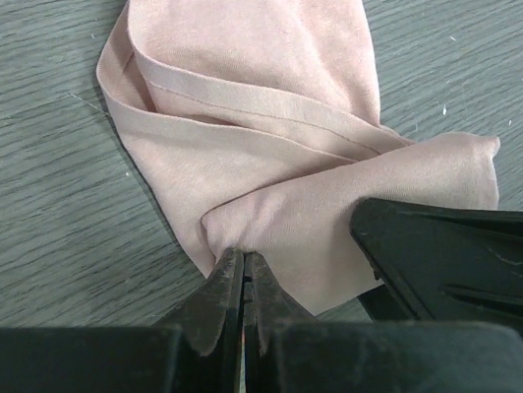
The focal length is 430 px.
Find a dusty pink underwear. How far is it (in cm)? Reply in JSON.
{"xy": [255, 119], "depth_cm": 13.8}
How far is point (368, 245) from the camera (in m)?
0.124
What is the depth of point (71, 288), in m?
0.135
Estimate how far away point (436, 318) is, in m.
0.106
